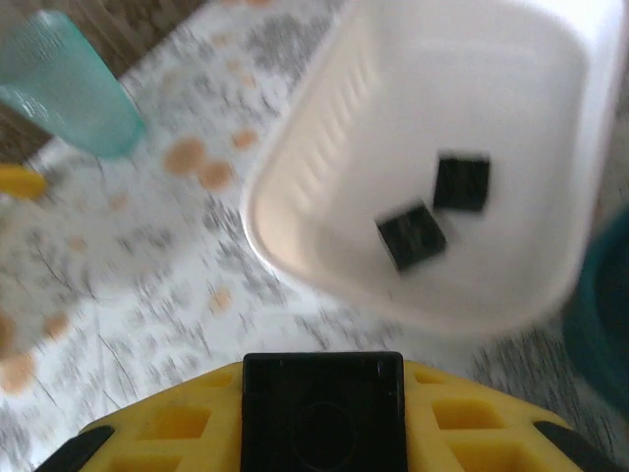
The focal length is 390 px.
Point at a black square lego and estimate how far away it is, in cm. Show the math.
Position in the image: (462, 189)
Endpoints: (460, 209), (464, 152)
Span in the image = sqrt((464 - 460)^2 + (209 - 152)^2) = 57 px
True span: about 3.6 cm
Depth = focal length * true span / span in the image = 390 * 3.6 / 57 = 24.6 cm
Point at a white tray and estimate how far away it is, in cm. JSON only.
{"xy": [514, 81], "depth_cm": 27.4}
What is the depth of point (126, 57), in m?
0.459
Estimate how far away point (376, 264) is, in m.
0.245
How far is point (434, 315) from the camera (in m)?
0.224
